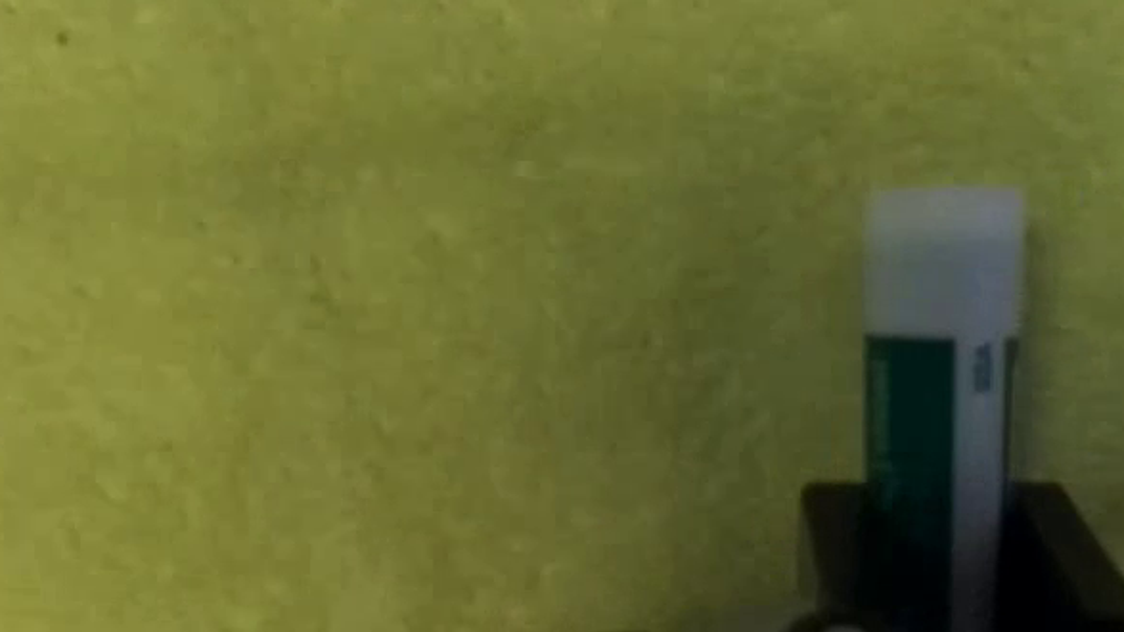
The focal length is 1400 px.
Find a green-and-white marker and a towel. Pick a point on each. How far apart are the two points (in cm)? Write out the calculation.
Green-and-white marker: pixel (946, 234), depth ≈ 15.6 cm
Towel: pixel (196, 158), depth ≈ 19.1 cm
Gap across the image ≈ 9.6 cm
Depth gap = 19.1 − 15.6 = 3.5 cm
Distance = √(gap across the image² + depth gap²) = √(9.6² + 3.5²) = 10.2 cm
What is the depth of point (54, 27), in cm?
19.2
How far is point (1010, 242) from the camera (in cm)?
15.7
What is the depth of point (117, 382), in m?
0.193
